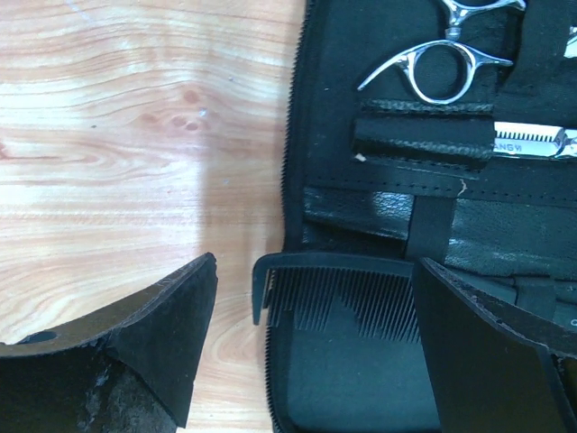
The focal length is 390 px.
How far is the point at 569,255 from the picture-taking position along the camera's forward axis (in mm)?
158

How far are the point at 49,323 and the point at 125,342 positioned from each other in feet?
0.404

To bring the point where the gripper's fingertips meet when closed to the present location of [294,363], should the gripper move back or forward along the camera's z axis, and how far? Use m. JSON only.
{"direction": "forward", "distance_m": 0.029}

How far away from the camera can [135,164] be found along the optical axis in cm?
16.1

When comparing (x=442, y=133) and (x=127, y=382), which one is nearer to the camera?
(x=127, y=382)

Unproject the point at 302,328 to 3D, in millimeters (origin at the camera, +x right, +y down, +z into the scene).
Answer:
(6, 49, 169)

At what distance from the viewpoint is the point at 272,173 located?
0.529 feet

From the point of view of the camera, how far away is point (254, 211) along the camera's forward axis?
0.165 metres

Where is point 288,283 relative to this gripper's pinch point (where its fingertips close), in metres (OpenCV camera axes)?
(-0.010, 0.009, 0.010)

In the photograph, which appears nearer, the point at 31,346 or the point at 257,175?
the point at 31,346

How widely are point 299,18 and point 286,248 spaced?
9.1 centimetres

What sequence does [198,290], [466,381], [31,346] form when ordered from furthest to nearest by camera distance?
[198,290]
[466,381]
[31,346]

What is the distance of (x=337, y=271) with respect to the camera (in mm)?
158

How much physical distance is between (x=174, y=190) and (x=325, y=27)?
0.284 ft

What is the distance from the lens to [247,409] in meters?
0.185

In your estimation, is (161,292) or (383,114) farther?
(383,114)

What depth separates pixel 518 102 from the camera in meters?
0.143

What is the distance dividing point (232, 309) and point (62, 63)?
0.386 feet

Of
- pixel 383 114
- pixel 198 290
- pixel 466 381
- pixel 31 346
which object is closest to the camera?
pixel 31 346

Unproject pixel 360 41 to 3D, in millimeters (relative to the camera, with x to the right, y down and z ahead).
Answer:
(27, -66, 144)

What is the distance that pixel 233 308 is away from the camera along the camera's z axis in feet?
0.571

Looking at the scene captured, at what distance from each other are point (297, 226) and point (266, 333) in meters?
0.052

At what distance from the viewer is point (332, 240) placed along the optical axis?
16.3cm

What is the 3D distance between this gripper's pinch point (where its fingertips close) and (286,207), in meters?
0.028

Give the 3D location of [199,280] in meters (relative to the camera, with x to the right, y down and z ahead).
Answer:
(-0.028, 0.021, 0.127)

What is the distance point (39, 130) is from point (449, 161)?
16.1cm

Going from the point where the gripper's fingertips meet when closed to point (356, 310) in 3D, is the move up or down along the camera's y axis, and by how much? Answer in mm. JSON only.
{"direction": "down", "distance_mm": 22}
